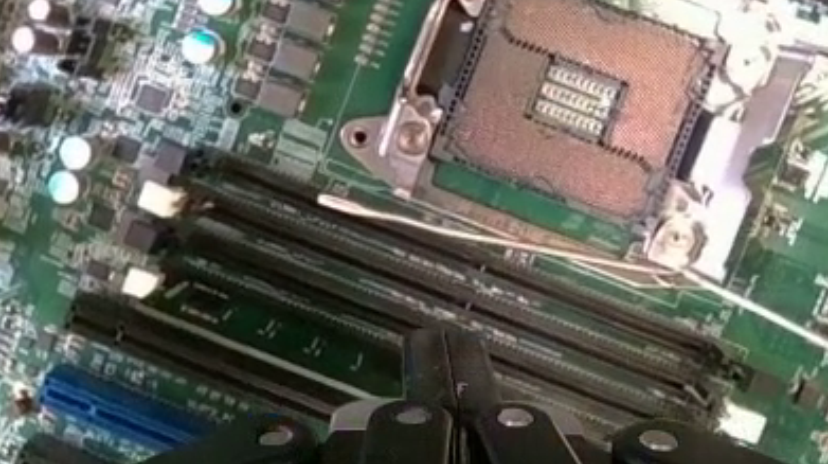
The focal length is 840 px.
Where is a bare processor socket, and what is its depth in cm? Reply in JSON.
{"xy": [574, 87], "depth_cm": 20.8}
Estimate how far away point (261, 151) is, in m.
0.214
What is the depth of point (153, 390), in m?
0.220
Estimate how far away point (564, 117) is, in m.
0.209
